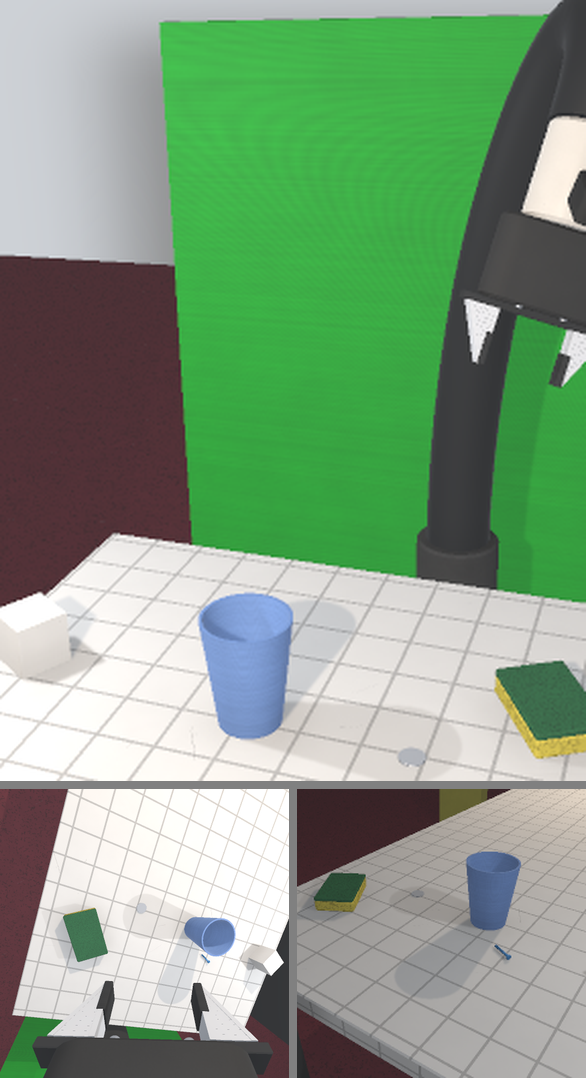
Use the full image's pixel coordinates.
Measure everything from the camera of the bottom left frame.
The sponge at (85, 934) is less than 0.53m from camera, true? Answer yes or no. Yes
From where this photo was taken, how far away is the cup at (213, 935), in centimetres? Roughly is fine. That's 48cm.
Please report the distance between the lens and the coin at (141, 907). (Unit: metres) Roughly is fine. About 0.46m.
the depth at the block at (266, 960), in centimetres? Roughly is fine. Around 53cm.
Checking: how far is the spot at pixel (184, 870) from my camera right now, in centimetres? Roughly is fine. The spot at pixel (184, 870) sits about 47cm away.
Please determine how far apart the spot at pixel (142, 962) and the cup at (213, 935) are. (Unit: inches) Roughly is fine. Close to 7in.
